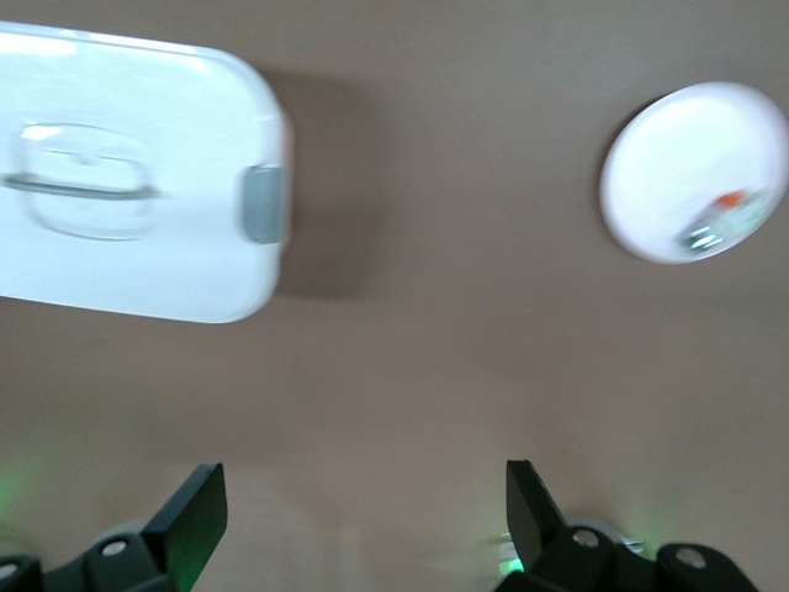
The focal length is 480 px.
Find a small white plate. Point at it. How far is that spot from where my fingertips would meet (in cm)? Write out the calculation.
Where the fingertips would meet: pixel (365, 471), depth ≈ 16.4 cm
Small white plate: pixel (710, 141), depth ≈ 50.9 cm
Forward = object depth - fingertip depth = 50.9 - 16.4 = 34.5 cm
Right of the fingertips ≈ 34.9 cm
Down from the fingertips ≈ -22.9 cm
Total distance = √(forward² + right² + down²) = √(34.5² + 34.9² + (-22.9)²) = 54.2 cm
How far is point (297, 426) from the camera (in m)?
0.663
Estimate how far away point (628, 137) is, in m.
0.511
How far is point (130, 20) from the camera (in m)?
0.514
